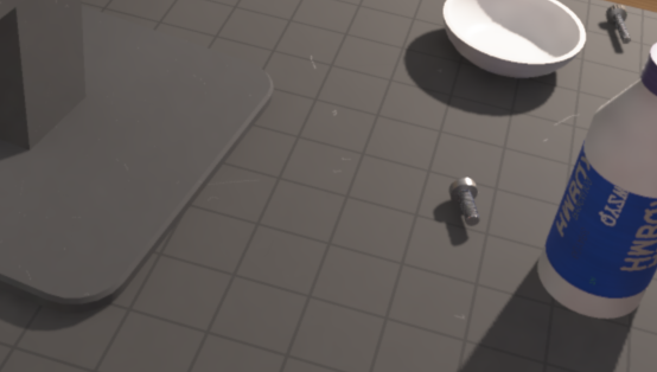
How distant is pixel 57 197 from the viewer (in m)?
0.51

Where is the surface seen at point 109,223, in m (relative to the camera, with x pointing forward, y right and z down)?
(0.498, -0.109, 0.019)

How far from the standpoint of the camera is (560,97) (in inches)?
25.42

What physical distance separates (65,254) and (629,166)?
26.4 cm

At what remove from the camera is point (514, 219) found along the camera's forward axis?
0.55m

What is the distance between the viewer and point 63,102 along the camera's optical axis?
548 millimetres

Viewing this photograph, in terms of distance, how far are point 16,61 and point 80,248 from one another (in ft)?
0.33

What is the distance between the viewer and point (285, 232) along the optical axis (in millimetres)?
523

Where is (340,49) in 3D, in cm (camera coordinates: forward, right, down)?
(65.6, 0.8, -9.0)

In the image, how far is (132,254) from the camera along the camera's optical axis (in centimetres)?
48.5

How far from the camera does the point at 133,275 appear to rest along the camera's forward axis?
0.48 m

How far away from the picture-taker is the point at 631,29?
0.72 metres
